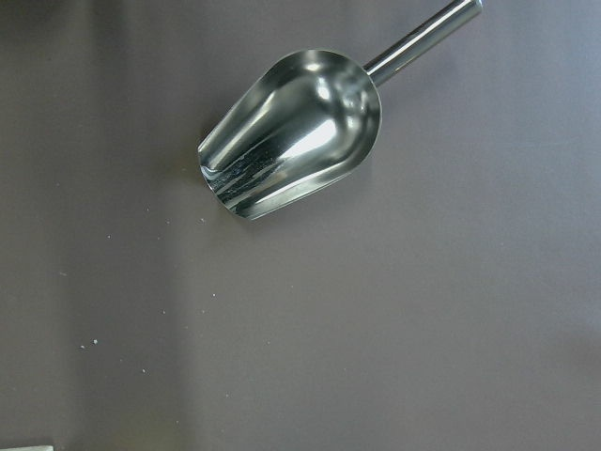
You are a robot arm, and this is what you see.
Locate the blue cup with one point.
I can't tell, because I don't see any blue cup.
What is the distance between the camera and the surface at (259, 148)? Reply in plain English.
13.3 inches from the camera.
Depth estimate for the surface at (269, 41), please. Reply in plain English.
It's 13.9 inches away.
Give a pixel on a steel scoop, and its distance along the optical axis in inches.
(291, 132), 13.2 inches
